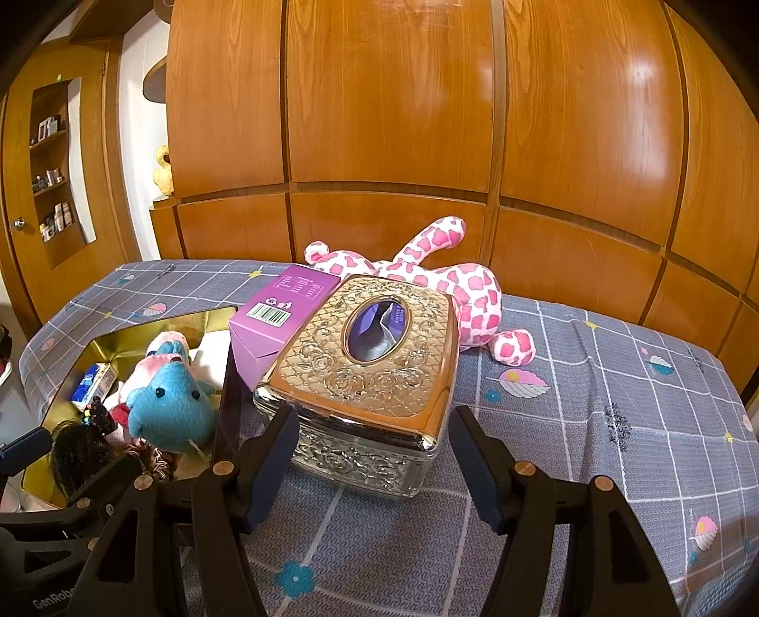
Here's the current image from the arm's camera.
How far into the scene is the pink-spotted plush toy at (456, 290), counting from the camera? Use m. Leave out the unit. 0.268
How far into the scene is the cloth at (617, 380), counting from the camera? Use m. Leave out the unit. 0.296
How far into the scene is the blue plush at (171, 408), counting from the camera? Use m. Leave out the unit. 0.173
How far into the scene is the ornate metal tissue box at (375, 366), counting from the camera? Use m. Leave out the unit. 0.178
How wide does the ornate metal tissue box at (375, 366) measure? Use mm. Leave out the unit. 113
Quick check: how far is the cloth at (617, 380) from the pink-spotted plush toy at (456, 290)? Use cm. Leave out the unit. 28.3
